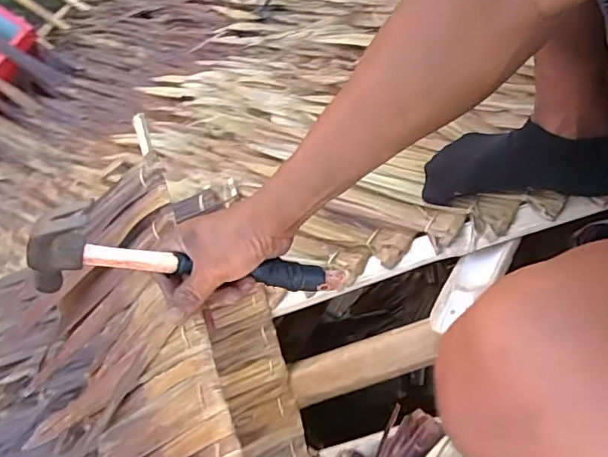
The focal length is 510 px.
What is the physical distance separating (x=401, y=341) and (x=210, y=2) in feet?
3.22

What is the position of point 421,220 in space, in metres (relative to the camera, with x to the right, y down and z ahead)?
(0.156, -0.010, 0.683)

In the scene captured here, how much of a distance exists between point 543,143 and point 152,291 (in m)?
0.43

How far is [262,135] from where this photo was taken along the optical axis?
0.83 meters

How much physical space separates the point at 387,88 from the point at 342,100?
0.03 metres

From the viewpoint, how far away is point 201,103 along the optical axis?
1.02 m

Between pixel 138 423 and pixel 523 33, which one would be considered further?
pixel 138 423

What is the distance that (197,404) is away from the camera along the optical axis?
421mm

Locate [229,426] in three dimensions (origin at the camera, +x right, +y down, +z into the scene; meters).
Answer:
(-0.058, 0.155, 0.401)

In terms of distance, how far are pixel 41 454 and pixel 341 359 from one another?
0.48m

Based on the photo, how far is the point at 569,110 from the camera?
0.51 metres

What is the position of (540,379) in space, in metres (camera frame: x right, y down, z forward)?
(0.093, 0.059, 0.202)

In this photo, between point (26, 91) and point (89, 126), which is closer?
point (89, 126)

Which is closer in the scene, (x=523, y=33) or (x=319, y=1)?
(x=523, y=33)

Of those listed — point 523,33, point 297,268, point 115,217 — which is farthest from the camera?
point 115,217

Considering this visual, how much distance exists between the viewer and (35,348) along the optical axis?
0.84 metres

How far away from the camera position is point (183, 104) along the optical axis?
1.07 meters

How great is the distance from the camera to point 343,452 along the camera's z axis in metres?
0.64

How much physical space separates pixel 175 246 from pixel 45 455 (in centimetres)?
54.8

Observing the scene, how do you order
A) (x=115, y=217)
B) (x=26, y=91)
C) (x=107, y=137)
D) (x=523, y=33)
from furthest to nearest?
(x=26, y=91) → (x=107, y=137) → (x=115, y=217) → (x=523, y=33)

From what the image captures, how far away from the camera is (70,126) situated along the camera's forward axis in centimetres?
125.5

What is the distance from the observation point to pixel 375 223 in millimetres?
714

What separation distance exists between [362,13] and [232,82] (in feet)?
0.90
